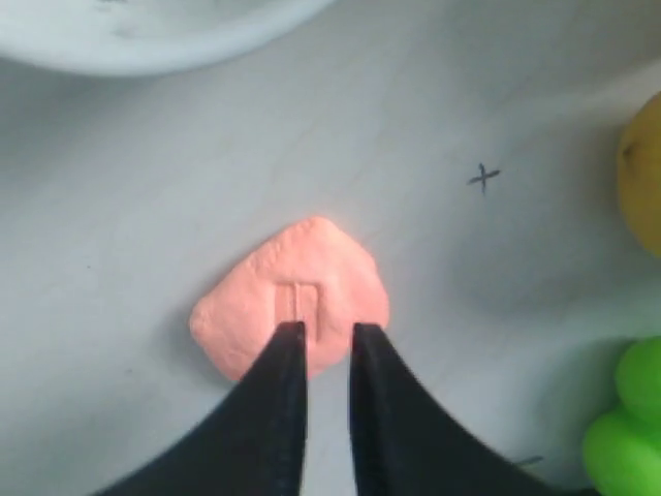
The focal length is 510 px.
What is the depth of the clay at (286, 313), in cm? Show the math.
Physical span ≈ 6.0 cm
Edges: (216, 366), (367, 253)
Apparent span = √((367 − 216)² + (366 − 253)²) = 189 px
Distance = focal length × physical span ÷ apparent span = 510 × 6.0 ÷ 189 = 16.2 cm
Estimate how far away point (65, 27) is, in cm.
10.6
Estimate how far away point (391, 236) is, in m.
0.16
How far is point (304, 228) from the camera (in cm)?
15.7
